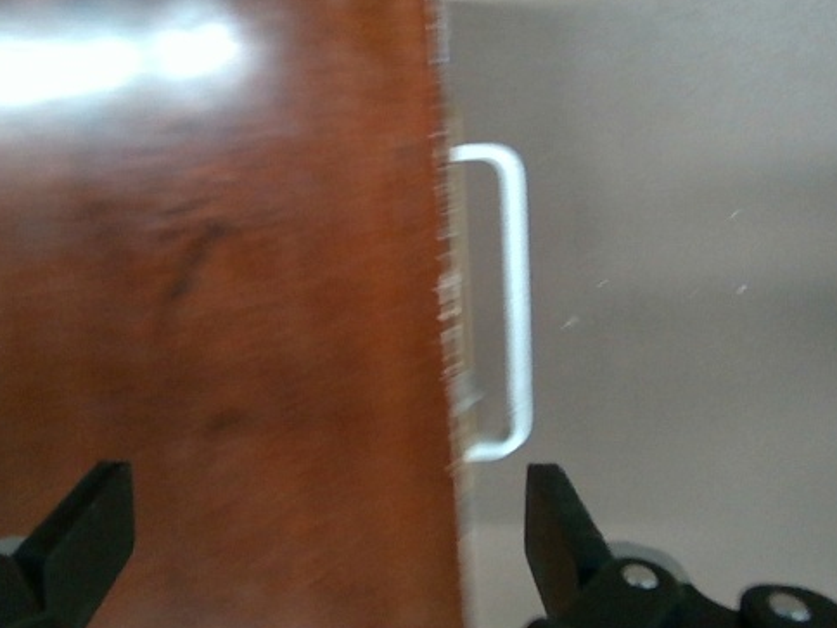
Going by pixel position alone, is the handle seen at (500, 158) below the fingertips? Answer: No.
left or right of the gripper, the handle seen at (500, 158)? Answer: From what I can see, right.
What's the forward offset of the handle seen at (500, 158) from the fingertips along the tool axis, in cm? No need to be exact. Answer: Roughly 33 centimetres.
